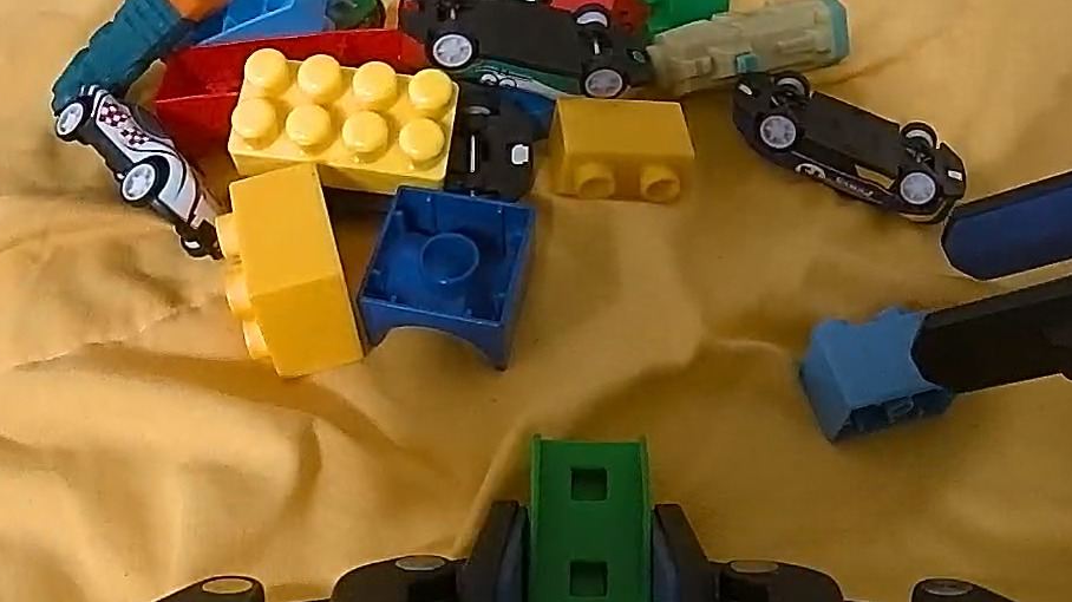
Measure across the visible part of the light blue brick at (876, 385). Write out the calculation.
Real size ≈ 2.3 cm
Endpoints: (859, 323), (887, 426)
Apparent size = √((887 − 859)² + (426 − 323)²) = 107 px
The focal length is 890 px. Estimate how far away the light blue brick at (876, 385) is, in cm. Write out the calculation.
Distance = focal length × real size ÷ apparent size = 890 × 2.3 ÷ 107 = 19.1 cm
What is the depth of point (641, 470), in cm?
16.0
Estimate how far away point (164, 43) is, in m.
0.207
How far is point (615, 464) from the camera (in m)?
0.161
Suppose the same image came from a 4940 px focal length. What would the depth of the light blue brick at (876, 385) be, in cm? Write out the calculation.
Distance = focal length × real size ÷ apparent size = 4940 × 2.3 ÷ 107 = 106.2 cm
